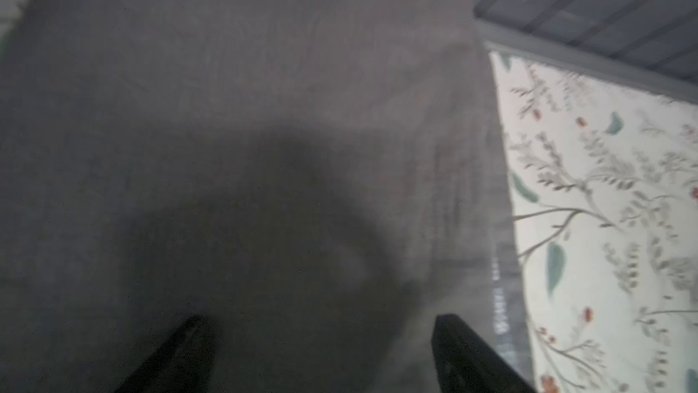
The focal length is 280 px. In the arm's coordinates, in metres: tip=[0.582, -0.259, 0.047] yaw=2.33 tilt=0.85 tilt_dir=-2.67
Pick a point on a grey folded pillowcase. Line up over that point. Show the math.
Grey folded pillowcase: at (243, 69)
Spot straight below the gripper: (317, 327)
Gap right in the image ≈ -0.032 m
Gap up in the image ≈ 0.085 m
Image right, in the arm's axes = (cos(yaw), sin(yaw)) = (cos(2.33), sin(2.33)) = (-0.688, 0.725)
Image up, in the arm's axes = (-sin(yaw), cos(yaw)) = (-0.725, -0.688)
Move = gap right · image right + gap up · image up = -0.032 · (-0.688, 0.725) + 0.085 · (-0.725, -0.688) = (-0.040, -0.082) m
New position = tip + move = (0.582, -0.259) + (-0.040, -0.082) = (0.542, -0.341) m
Distance to move = √((-0.040)² + (-0.082)²) = 0.091 m
Lined up to begin with (within 0.02 m)? 0.091 ≥ 0.02, so no
